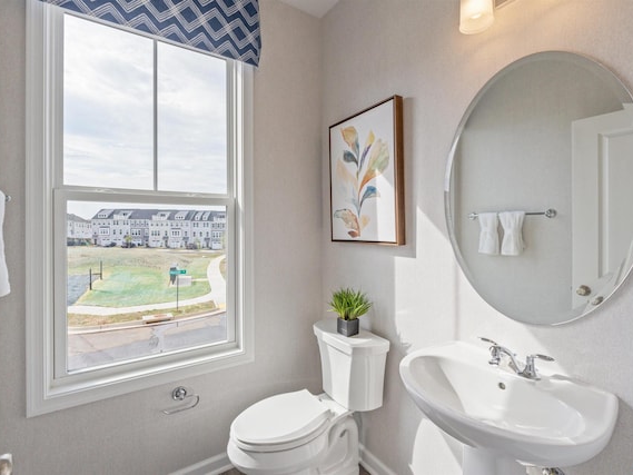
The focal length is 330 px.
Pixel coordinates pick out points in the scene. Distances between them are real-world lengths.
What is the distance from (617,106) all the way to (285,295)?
5.38 ft

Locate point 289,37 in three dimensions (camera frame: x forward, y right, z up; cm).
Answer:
(200, -16, 121)

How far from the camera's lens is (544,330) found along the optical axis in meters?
1.09

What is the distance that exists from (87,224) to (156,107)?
2.20ft

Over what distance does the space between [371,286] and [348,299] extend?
14 cm

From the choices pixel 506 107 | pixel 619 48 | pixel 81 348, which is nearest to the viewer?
pixel 619 48

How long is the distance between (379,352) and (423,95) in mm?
1194

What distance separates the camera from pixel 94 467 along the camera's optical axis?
1.45 meters

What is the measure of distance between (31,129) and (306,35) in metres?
1.56

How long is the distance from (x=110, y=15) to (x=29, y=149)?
2.29ft

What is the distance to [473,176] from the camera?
1.29m

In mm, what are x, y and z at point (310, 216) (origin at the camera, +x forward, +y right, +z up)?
(2095, -37, 133)

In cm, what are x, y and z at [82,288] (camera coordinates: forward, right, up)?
(150, -108, -24)

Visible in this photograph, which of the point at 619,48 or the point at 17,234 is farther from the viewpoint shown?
the point at 17,234

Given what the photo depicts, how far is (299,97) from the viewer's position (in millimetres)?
2039

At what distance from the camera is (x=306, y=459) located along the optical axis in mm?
1378

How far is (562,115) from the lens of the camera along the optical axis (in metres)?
1.06

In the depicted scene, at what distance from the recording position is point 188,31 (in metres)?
1.64

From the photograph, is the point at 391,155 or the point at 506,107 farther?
the point at 391,155

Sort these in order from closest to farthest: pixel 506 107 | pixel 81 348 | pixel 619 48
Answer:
pixel 619 48 < pixel 506 107 < pixel 81 348

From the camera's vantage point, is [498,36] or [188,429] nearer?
[498,36]

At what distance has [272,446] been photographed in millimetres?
1322

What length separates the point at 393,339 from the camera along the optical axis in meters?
1.63
